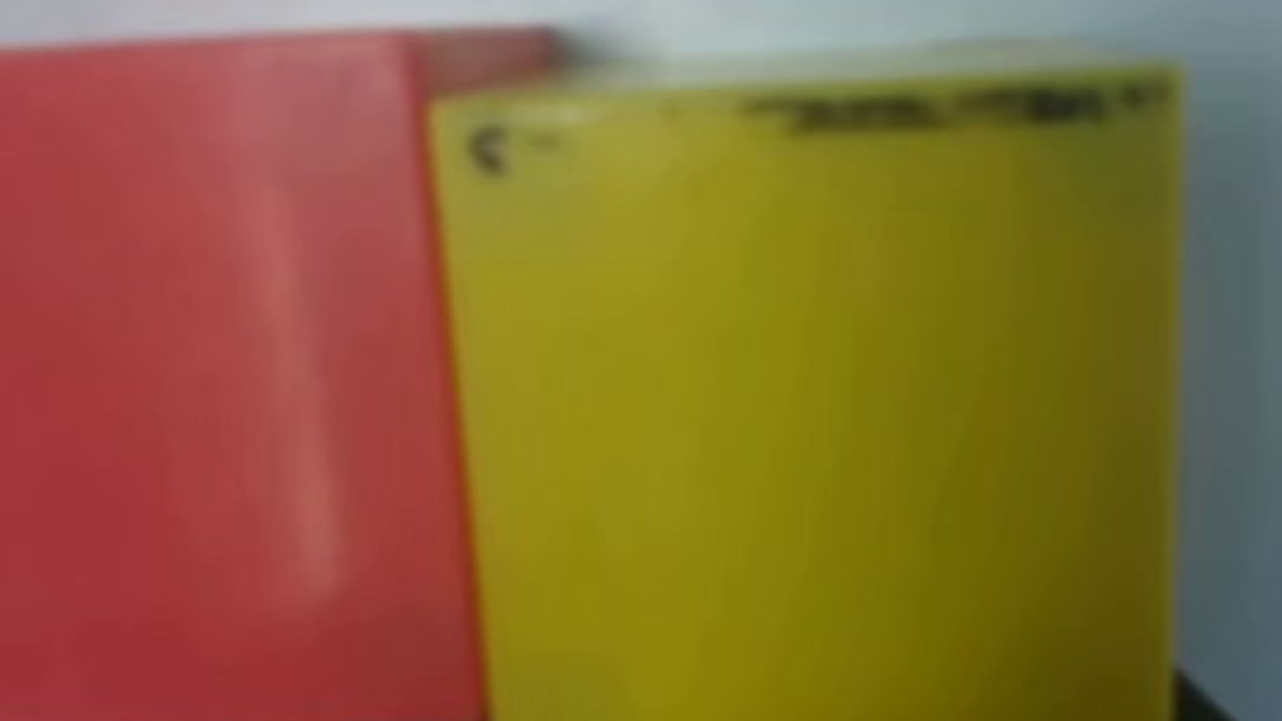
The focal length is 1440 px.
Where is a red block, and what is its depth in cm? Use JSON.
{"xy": [232, 521], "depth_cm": 7.9}
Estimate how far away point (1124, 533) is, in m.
0.076
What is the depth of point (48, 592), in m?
0.080
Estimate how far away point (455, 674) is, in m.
0.080
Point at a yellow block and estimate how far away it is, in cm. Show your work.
Location: (817, 332)
Edges: (464, 416), (1171, 396)
Apparent span = sqrt((1171 - 464)^2 + (416 - 396)^2) = 707 px
Real span: about 3.6 cm
Depth = focal length * real span / apparent span = 1440 * 3.6 / 707 = 7.3 cm
